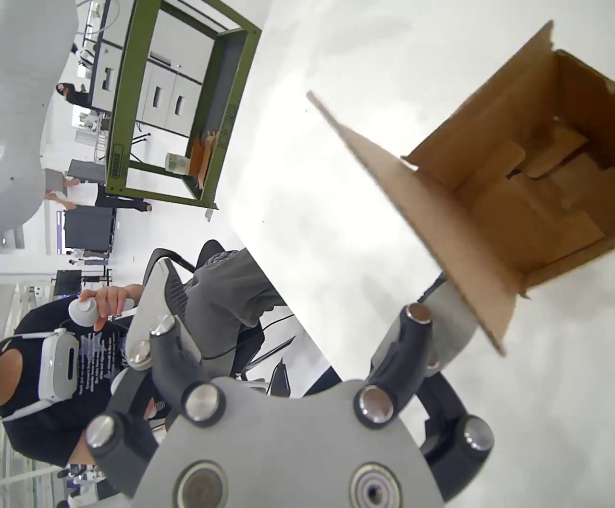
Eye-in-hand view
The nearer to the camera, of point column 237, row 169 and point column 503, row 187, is point column 503, row 187.
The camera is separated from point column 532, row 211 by 0.14 m.
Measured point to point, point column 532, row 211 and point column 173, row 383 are 0.22 m apart.
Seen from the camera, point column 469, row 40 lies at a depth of 0.18 m.
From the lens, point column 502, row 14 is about 0.16 m away.
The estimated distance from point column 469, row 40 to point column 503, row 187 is 0.14 m.
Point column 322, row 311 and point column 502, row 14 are 0.34 m apart.
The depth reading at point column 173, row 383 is 0.06 m.
